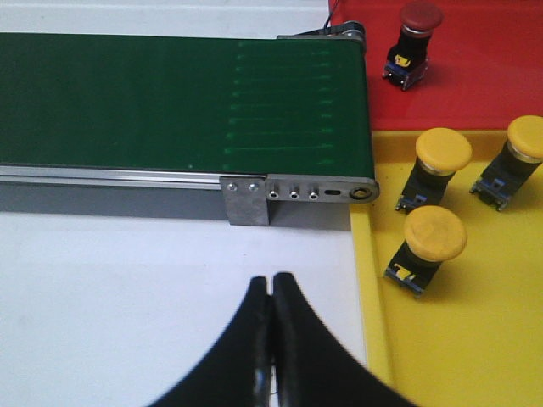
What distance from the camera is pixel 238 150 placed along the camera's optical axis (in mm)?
310

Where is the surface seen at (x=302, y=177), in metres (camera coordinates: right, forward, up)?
(0.024, 0.296, 0.011)

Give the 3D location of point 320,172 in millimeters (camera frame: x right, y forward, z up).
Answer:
(37, 297, 15)

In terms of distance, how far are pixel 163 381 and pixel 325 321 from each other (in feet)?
0.402

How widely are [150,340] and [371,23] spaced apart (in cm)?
41.1

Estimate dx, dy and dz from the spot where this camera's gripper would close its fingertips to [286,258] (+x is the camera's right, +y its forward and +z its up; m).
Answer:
(0.011, 0.225, -0.021)

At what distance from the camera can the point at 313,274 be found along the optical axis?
33.3 cm

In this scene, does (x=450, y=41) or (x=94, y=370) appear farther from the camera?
(x=450, y=41)

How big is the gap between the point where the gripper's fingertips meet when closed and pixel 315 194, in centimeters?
19.2

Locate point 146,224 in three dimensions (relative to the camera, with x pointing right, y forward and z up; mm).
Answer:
(-105, 361, -26)

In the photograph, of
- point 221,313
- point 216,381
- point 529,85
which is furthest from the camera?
point 529,85

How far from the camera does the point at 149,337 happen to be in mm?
310

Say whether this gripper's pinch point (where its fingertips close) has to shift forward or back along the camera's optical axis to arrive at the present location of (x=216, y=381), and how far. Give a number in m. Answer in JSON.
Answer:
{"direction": "back", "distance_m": 0.049}

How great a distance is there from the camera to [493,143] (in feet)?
1.203

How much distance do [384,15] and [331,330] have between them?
1.229 ft

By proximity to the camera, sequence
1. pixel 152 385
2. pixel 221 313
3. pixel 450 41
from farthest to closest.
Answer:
pixel 450 41 → pixel 221 313 → pixel 152 385

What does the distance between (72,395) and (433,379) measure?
0.246m

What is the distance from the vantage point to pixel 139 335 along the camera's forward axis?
0.310 metres

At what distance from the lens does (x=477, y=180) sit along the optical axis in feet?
1.148

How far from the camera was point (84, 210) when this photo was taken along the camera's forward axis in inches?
14.56

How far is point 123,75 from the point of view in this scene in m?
0.353

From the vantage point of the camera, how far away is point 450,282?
0.320 metres

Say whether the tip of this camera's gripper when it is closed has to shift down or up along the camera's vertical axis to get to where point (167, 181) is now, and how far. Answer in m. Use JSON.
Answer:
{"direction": "up", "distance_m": 0.041}

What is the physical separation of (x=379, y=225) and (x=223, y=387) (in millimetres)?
303

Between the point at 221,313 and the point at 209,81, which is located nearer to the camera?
the point at 221,313

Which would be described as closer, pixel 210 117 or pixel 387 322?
pixel 387 322

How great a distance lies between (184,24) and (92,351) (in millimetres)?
376
